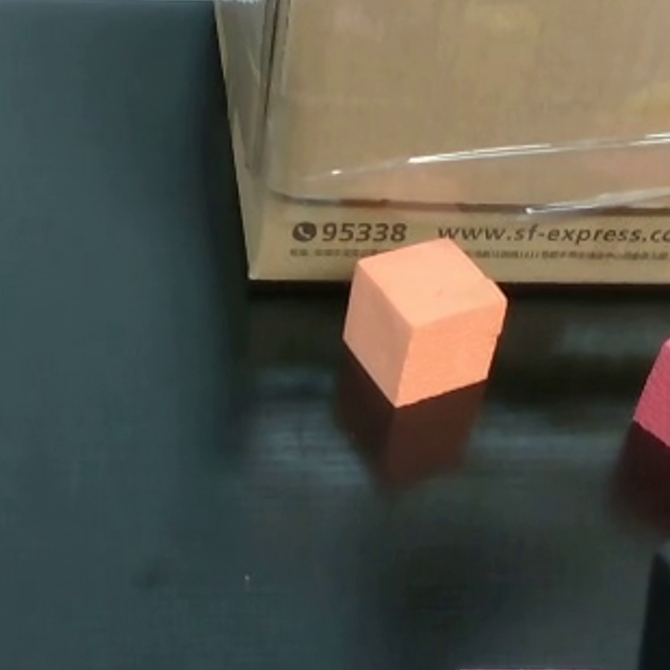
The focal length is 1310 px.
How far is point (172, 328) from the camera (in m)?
0.440
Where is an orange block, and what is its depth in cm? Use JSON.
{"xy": [426, 317], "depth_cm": 40.1}
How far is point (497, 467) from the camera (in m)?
0.403
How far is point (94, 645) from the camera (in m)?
0.343
